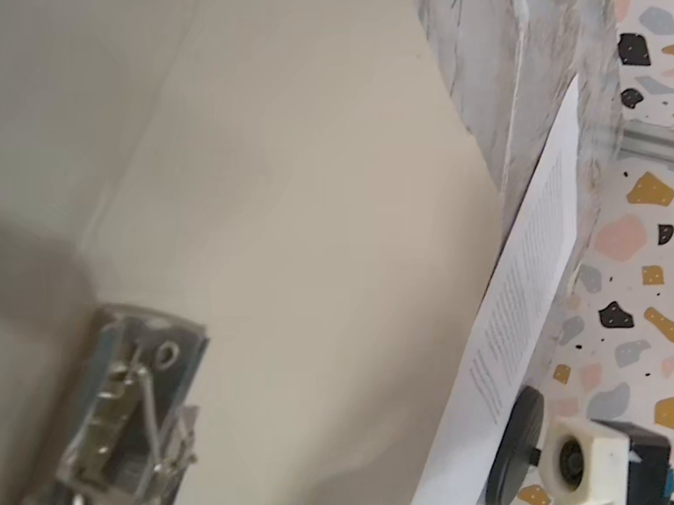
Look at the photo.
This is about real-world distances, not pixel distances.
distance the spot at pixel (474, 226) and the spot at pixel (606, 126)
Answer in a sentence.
The distance of the spot at pixel (474, 226) from the spot at pixel (606, 126) is about 31.2 centimeters.
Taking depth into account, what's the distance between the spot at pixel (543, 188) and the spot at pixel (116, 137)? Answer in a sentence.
distance from the spot at pixel (543, 188) to the spot at pixel (116, 137) is roughly 31.8 centimeters
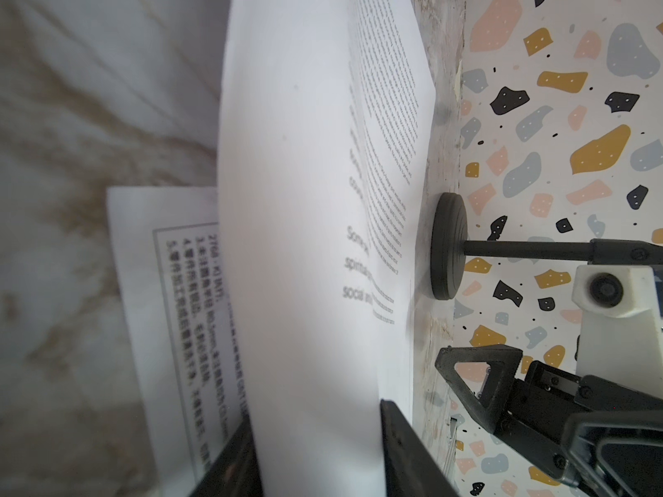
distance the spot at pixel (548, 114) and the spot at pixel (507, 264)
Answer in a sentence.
The distance of the spot at pixel (548, 114) from the spot at pixel (507, 264) is about 19.4 centimeters.
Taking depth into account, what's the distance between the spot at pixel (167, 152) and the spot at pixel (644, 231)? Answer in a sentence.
distance from the spot at pixel (167, 152) to the spot at pixel (644, 231) is roughly 51.6 centimeters
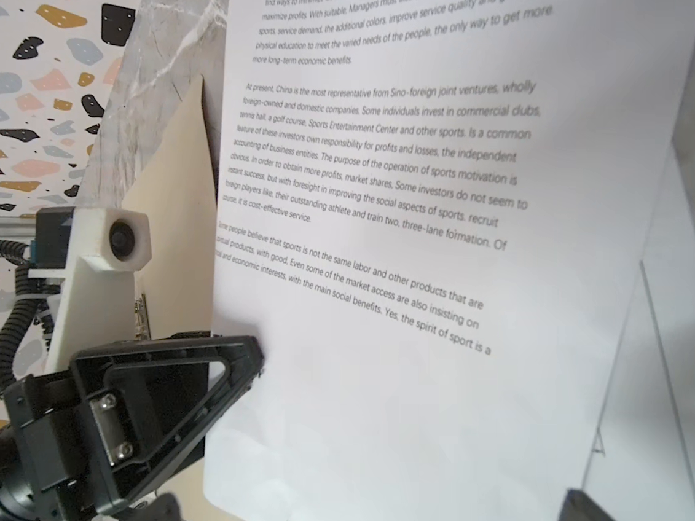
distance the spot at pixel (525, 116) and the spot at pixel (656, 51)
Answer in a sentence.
The distance of the spot at pixel (525, 116) from the spot at pixel (656, 51) is about 3.3 centimeters.
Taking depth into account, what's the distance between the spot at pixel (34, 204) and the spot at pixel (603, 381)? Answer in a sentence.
distance from the spot at pixel (34, 204) to the spot at pixel (603, 381) is roughly 92.5 centimeters
